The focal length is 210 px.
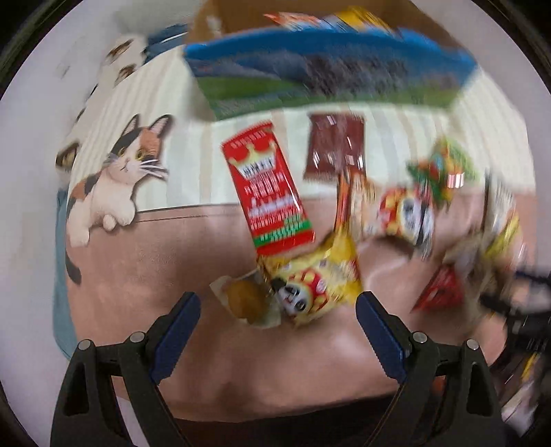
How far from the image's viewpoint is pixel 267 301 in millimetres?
193

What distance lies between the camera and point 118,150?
215 millimetres

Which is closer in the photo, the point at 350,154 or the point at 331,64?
the point at 331,64

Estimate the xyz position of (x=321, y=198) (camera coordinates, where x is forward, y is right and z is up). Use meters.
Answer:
(0.191, 0.041, 0.034)

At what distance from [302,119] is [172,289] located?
227 millimetres

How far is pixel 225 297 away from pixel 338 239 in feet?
0.391

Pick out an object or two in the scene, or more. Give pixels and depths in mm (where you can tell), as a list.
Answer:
- red sachet (267, 193): 196 mm
- small clear-wrapped cake (245, 300)
- blanket (145, 268): 203 mm
- yellow panda packet (312, 285)
- cardboard box (310, 65): 141 mm

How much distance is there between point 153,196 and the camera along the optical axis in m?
0.206

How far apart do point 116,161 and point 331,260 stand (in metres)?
0.292

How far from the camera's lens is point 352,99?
0.185 m

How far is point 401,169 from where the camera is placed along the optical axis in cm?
18.6

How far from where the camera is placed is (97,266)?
0.719 feet

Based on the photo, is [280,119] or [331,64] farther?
[280,119]

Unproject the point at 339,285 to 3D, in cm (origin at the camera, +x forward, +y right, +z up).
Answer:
(18.0, 5.6, -4.5)

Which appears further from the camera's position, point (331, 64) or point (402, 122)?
point (402, 122)

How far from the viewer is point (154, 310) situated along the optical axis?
201 mm

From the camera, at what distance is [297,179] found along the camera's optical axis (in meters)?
0.195

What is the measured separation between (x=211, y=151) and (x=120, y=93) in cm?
29.2
